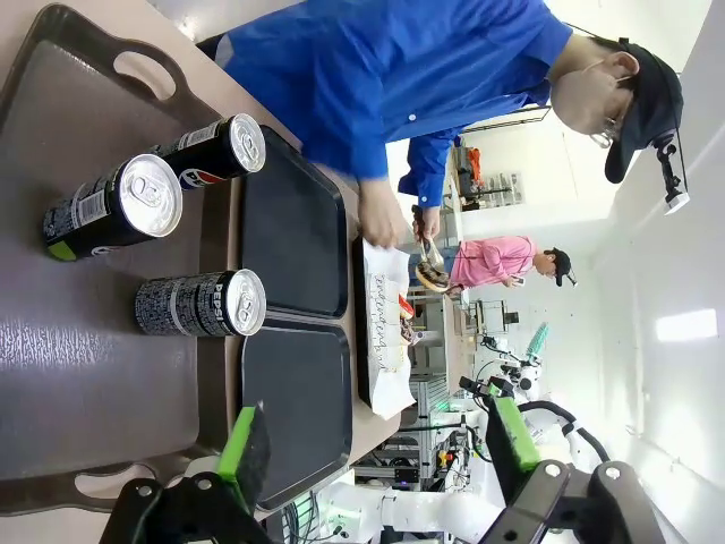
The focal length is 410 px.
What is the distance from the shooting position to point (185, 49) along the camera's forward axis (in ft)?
1.339

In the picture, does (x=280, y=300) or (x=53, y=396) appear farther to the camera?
(x=280, y=300)

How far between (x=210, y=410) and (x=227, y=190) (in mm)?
245

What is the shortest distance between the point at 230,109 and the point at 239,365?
0.332 meters

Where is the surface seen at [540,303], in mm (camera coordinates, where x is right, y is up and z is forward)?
(2071, -292, 4449)

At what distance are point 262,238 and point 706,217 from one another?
367.6 centimetres

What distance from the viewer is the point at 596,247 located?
14.316 feet

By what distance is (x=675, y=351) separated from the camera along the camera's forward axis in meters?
2.969

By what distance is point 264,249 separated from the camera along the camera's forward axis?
55.1 centimetres

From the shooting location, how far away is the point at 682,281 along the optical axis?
293.2 centimetres

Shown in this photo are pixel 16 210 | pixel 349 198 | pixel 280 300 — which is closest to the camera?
pixel 16 210

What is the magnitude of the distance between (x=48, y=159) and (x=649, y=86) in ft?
2.464

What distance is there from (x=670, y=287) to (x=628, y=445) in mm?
1774

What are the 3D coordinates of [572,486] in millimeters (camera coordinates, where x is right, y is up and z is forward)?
(59, -59, 95)

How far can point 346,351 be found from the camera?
2.490 feet

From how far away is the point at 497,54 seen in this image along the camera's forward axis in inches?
22.08

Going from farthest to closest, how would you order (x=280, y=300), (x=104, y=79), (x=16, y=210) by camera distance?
(x=280, y=300) > (x=104, y=79) > (x=16, y=210)

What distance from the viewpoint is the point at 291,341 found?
0.594 m

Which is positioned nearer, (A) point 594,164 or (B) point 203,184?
(B) point 203,184

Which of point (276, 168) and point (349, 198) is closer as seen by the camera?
point (276, 168)

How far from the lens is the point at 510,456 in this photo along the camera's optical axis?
11.2cm

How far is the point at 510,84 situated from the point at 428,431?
93.69 inches

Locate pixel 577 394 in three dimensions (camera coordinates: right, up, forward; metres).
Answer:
(2.515, -1.367, 4.220)
